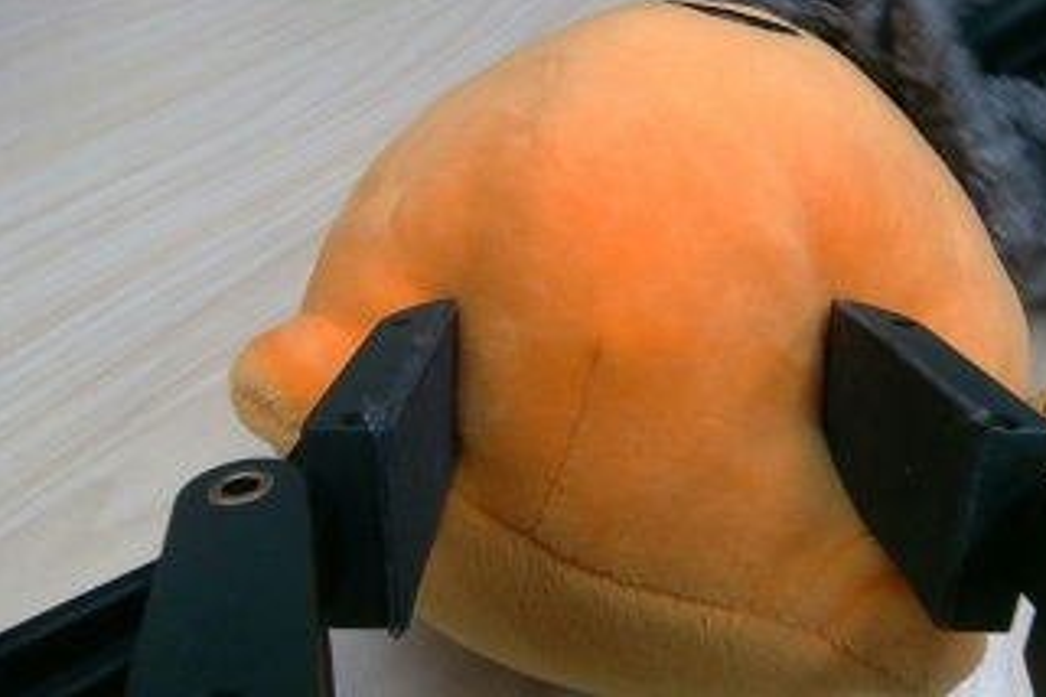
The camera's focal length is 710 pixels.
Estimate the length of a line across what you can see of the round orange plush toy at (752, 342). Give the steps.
Physical span ≈ 9.6 cm
Opposite edges: (438, 630), (942, 168)
Span in the image = √((942 - 438)² + (630 - 168)²) = 684 px
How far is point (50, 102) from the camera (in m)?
0.28
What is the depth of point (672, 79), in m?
0.09
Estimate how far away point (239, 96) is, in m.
0.29
